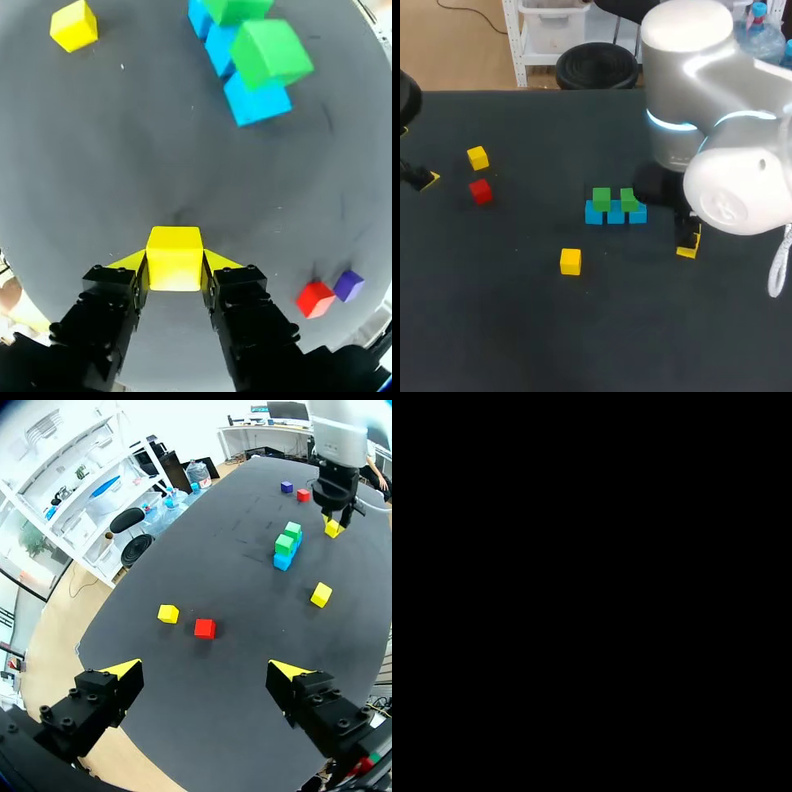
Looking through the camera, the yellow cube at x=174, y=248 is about 9.6 centimetres away.
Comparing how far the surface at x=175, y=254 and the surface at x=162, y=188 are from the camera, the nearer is the surface at x=175, y=254.
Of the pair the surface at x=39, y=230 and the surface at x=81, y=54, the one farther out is the surface at x=39, y=230.
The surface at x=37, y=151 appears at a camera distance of 11.1 centimetres.
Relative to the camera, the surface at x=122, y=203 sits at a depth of 12.8 centimetres.
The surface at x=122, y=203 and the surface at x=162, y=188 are 3.2 centimetres apart.
